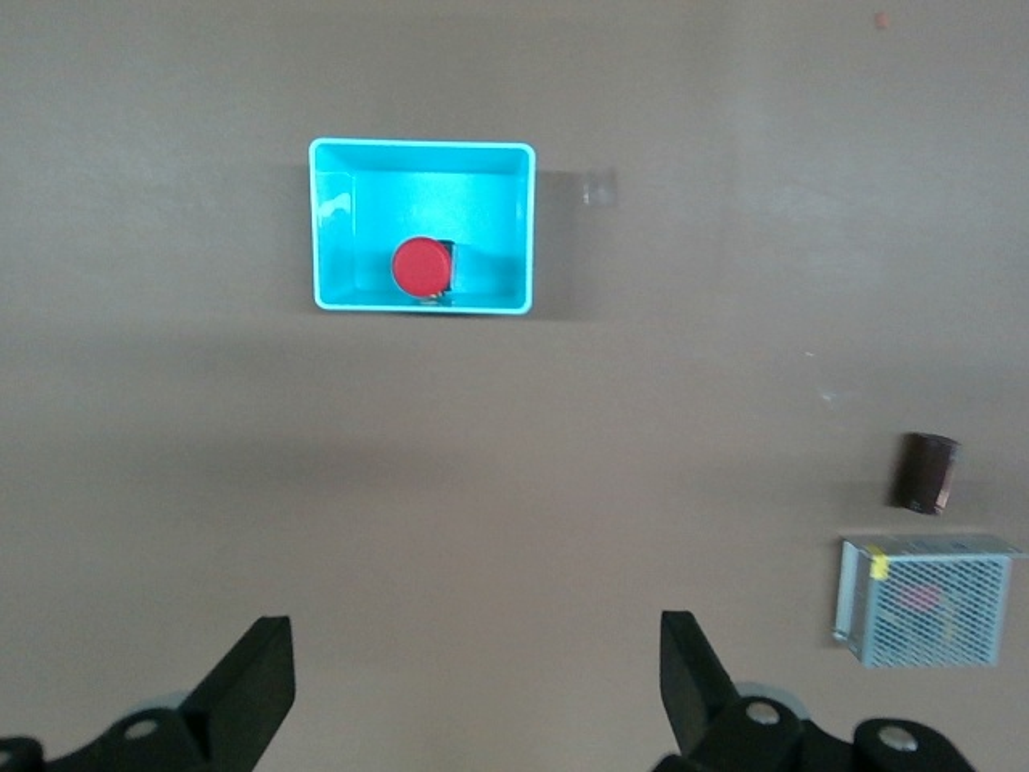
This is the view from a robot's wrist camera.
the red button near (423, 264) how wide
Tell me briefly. The width across the red button near (423, 264) works out to 3.9 centimetres.
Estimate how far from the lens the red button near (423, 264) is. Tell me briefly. The distance from the camera to the red button near (423, 264) is 41.0 centimetres.
